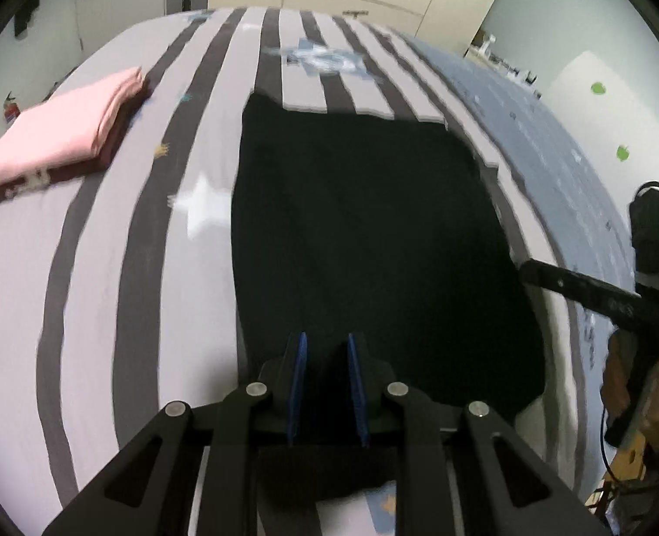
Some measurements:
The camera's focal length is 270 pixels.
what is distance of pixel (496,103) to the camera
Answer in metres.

The camera is 0.523 metres from pixel (496,103).

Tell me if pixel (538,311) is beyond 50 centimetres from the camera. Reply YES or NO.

NO.

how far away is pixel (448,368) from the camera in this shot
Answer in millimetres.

Somewhere near 174 millimetres.

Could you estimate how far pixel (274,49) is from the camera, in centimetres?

Somewhere near 37.0 centimetres.

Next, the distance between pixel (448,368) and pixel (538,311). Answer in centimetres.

It's about 16.7 centimetres.

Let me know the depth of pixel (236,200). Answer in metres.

It's 0.205 metres away.

